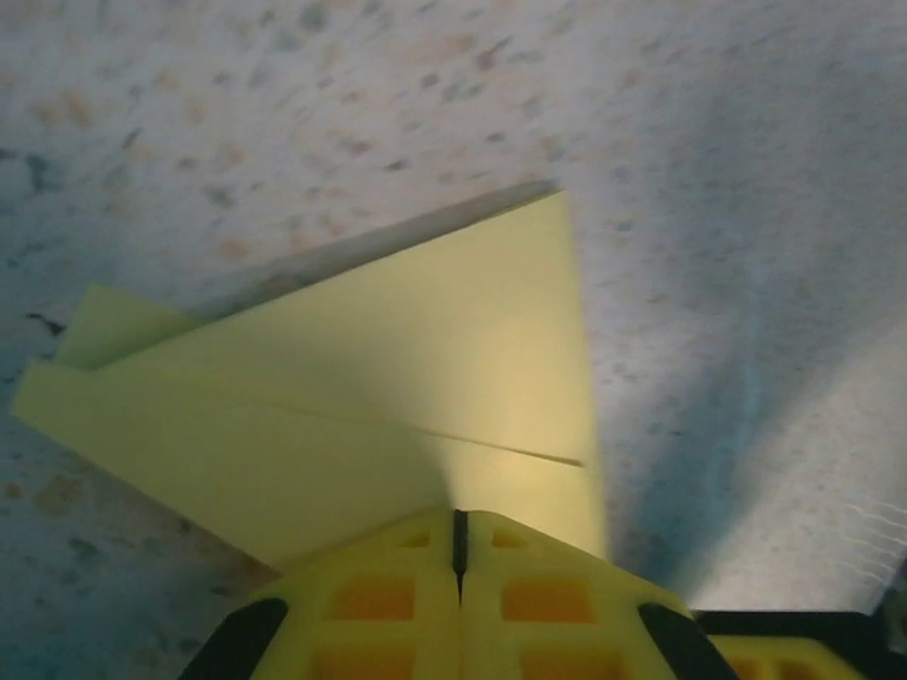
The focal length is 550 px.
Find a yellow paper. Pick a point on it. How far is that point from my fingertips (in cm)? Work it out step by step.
Where the fingertips would meet: at (461, 541), depth ≈ 9.3 cm
Yellow paper: at (285, 485), depth ≈ 7.6 cm
Ahead = object depth - fingertip depth = 7.6 - 9.3 = -1.7 cm
Right of the fingertips ≈ -2.5 cm
Down from the fingertips ≈ -1.4 cm
Total distance = sqrt(ahead^2 + right^2 + down^2) = sqrt((-1.7)^2 + (-2.5)^2 + (-1.4)^2) = 3.3 cm
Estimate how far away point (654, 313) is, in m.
0.132
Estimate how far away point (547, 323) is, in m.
0.105
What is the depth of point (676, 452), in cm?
15.1
